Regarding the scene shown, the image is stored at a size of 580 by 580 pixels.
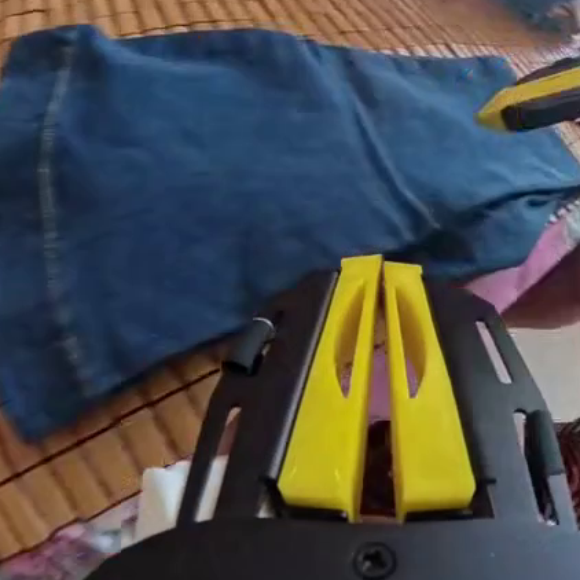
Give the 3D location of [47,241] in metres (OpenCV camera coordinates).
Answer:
(-0.162, -0.028, 0.234)

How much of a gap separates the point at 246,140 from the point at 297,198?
65mm

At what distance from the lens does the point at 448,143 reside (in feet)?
1.139

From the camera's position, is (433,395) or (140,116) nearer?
(433,395)

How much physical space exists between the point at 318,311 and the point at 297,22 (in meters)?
0.431

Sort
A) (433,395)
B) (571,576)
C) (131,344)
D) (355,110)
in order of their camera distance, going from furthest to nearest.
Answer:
(355,110) → (131,344) → (433,395) → (571,576)

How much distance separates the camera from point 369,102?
34.4 centimetres

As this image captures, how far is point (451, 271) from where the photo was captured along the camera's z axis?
284 mm

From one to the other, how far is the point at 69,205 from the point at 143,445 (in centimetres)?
16.2

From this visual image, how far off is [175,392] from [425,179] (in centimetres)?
26.5

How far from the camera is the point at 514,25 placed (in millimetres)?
533

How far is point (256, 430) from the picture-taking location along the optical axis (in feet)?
0.247

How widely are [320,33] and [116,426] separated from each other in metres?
0.435

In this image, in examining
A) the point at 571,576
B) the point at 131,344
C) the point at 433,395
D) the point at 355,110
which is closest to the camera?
the point at 571,576

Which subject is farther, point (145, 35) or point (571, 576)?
point (145, 35)

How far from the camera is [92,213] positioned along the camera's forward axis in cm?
25.0

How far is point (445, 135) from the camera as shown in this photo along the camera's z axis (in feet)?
1.148

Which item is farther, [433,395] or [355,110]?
[355,110]

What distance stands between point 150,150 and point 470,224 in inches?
10.37

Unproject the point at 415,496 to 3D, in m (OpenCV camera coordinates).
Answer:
(0.020, 0.037, 0.060)

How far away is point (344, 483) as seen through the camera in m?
0.065

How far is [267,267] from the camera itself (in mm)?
267

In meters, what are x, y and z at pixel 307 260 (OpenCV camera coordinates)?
(0.012, -0.021, 0.275)
